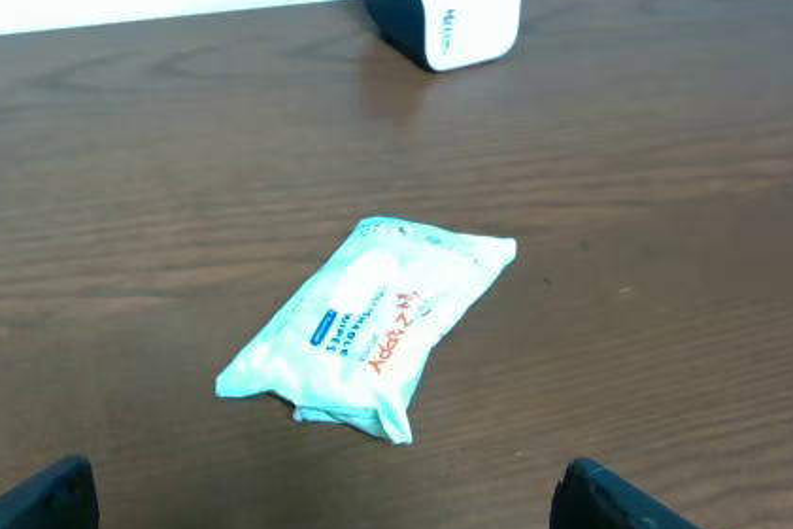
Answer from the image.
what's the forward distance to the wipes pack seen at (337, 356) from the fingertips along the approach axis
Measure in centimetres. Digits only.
13.4
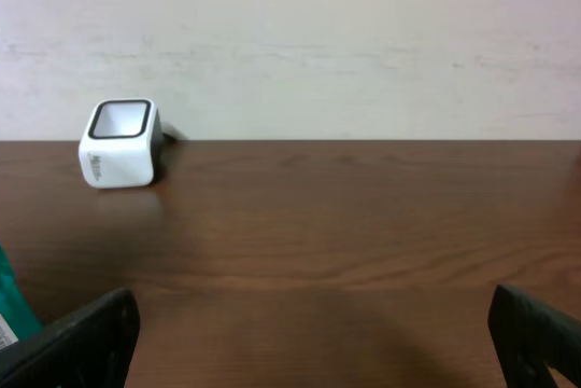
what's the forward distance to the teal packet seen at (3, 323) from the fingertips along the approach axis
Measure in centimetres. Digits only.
6.6
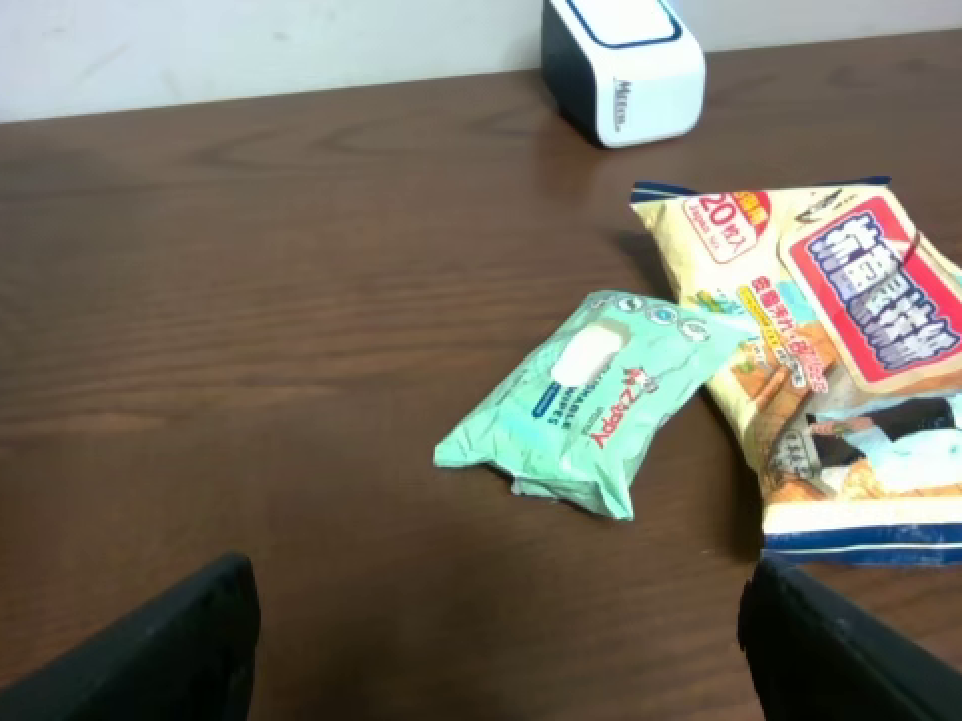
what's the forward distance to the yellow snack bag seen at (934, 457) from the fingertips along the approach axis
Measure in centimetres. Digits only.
10.3
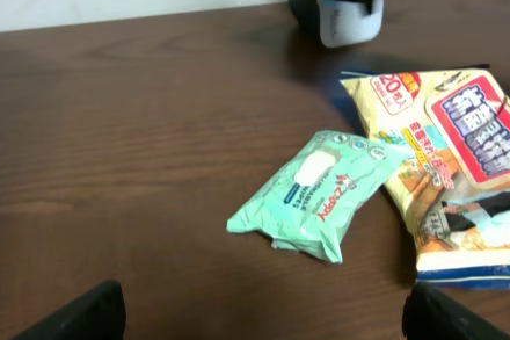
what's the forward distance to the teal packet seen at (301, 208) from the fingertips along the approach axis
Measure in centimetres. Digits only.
13.6
